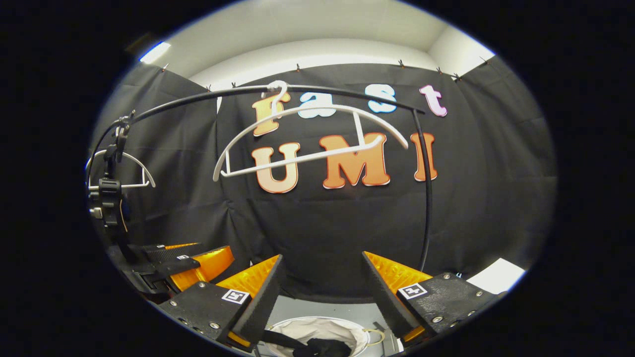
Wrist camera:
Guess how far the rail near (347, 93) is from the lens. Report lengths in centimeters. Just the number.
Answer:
32.2
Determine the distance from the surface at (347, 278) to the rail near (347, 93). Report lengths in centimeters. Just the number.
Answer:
117.7
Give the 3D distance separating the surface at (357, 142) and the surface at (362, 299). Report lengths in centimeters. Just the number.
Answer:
132.3
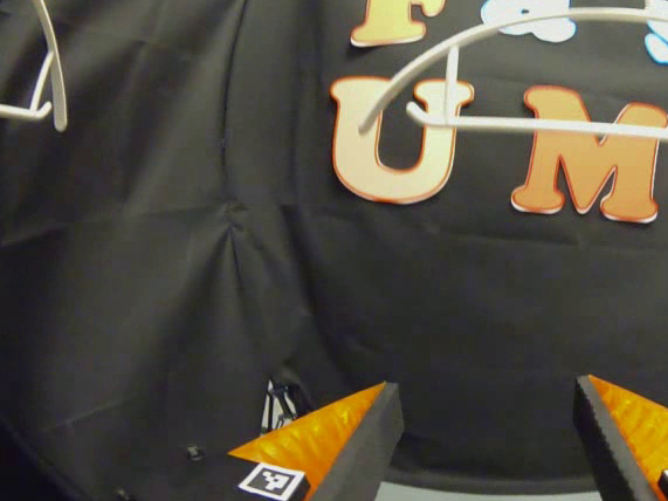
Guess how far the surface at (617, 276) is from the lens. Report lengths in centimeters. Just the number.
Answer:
63.4
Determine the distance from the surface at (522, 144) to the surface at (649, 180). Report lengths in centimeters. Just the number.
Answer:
30.2
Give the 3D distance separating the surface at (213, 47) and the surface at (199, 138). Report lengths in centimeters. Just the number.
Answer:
25.9
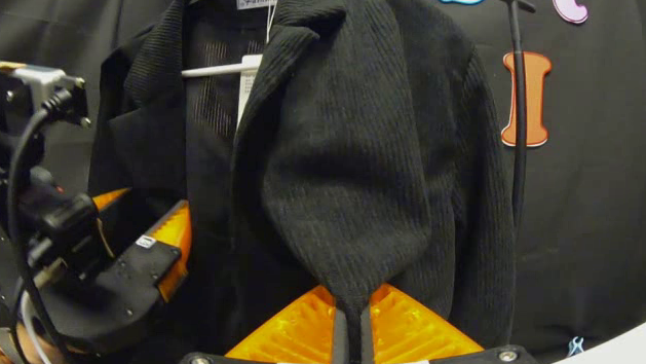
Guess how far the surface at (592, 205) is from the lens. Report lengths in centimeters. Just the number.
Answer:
82.8
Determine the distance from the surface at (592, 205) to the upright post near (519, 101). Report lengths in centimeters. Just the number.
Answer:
75.8
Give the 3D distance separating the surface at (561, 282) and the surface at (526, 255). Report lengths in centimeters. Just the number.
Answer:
24.2
